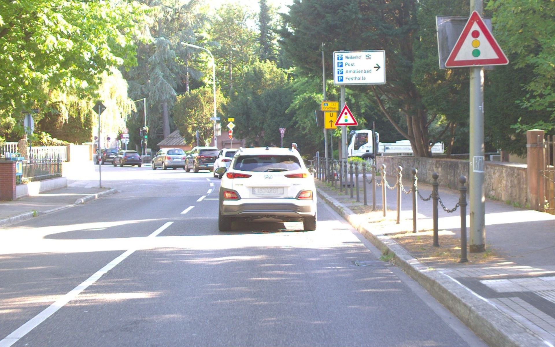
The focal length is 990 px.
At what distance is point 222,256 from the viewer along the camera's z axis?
45.6 ft

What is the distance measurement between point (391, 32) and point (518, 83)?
30.6ft

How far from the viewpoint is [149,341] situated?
781 centimetres

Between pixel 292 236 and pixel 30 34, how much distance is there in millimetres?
17726

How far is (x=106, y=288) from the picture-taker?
417 inches

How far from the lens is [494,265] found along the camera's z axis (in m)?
11.9

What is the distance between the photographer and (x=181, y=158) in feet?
232

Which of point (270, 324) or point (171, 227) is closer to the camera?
point (270, 324)

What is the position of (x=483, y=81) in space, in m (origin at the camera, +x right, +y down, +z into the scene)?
(7.52, -3.18, 35.88)

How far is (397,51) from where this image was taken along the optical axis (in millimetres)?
42351

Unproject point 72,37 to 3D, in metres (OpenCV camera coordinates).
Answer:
(-6.26, -4.05, 30.48)

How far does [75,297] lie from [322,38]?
3224 centimetres

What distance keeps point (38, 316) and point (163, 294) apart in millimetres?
1775

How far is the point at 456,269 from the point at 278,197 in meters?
6.66

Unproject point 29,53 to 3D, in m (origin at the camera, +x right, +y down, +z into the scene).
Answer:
(-8.02, -3.77, 32.36)

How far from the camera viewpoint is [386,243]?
50.9ft

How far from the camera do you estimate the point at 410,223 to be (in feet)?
58.9

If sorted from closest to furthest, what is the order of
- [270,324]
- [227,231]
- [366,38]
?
[270,324] < [227,231] < [366,38]

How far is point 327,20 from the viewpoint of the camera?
41174mm

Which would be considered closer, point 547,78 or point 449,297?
point 449,297

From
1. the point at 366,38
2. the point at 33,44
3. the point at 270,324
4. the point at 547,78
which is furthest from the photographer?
the point at 366,38

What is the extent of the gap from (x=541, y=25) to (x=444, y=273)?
17812 mm
